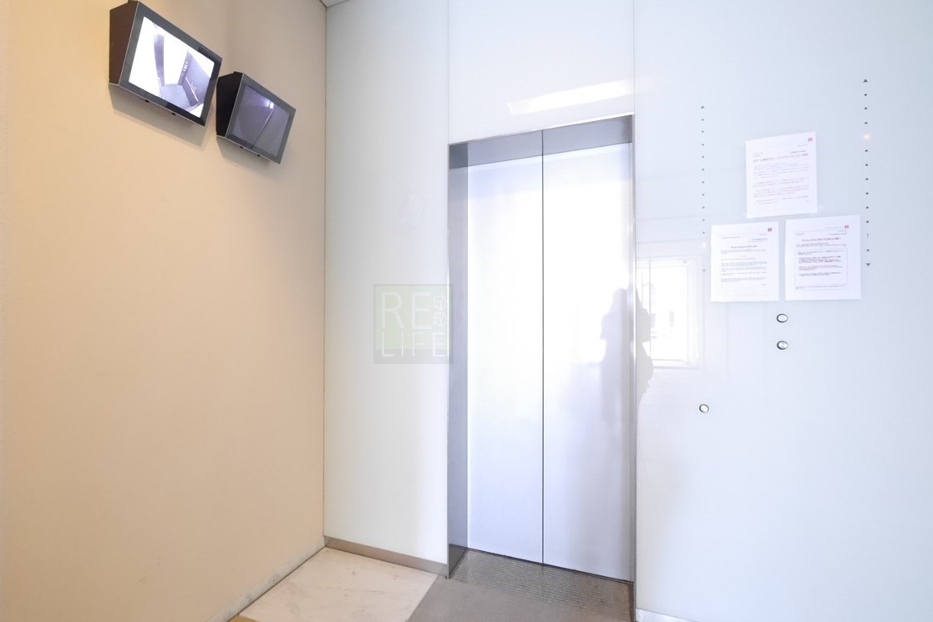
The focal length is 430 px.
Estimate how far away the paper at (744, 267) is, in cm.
164.4
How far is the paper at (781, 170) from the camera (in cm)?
160.4
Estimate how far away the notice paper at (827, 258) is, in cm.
155.2
